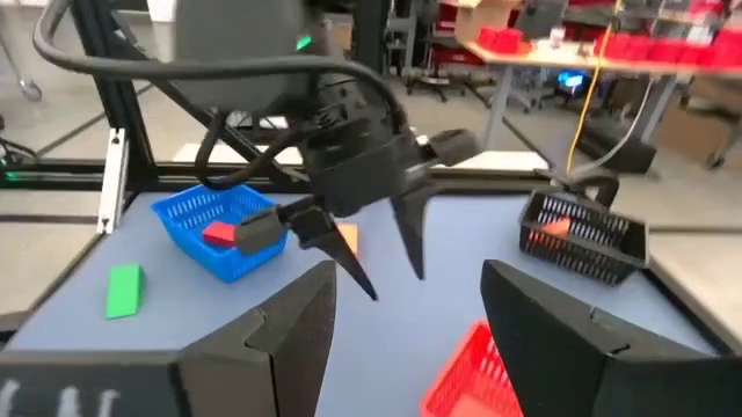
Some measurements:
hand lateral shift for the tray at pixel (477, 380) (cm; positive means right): 9
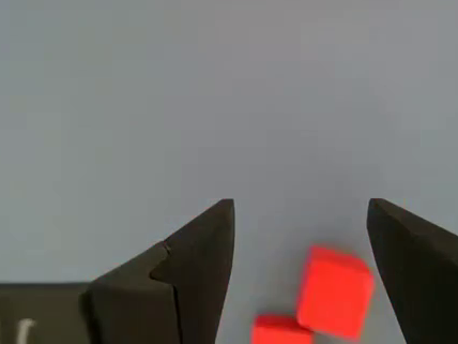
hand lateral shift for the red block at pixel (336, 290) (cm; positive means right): 2
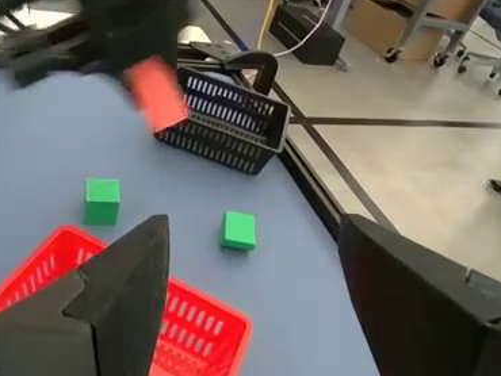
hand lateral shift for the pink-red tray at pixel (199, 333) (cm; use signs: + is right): -2
